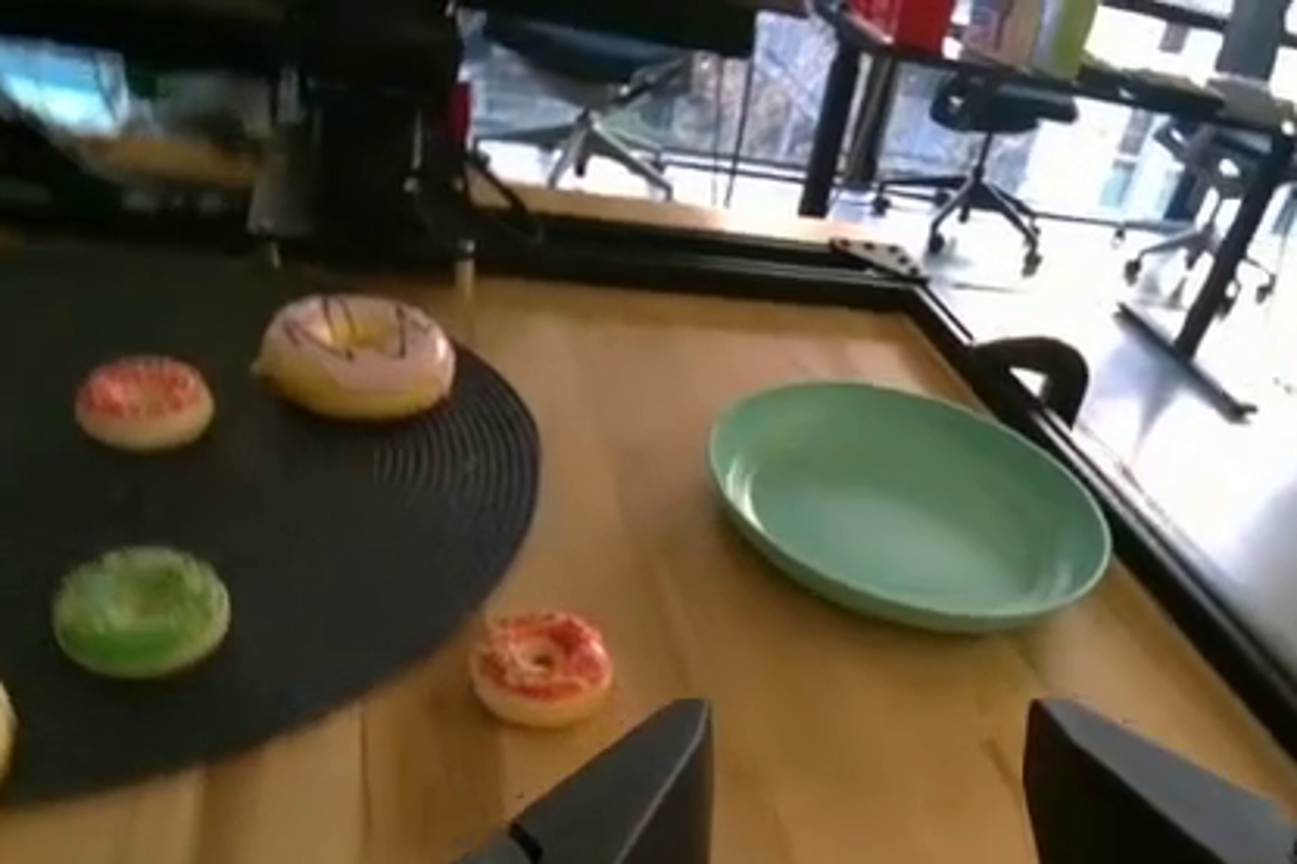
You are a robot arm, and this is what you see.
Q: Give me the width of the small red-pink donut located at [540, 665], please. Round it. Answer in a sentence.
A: To fit around the small red-pink donut located at [540, 665], the fingers should spread 5 cm.
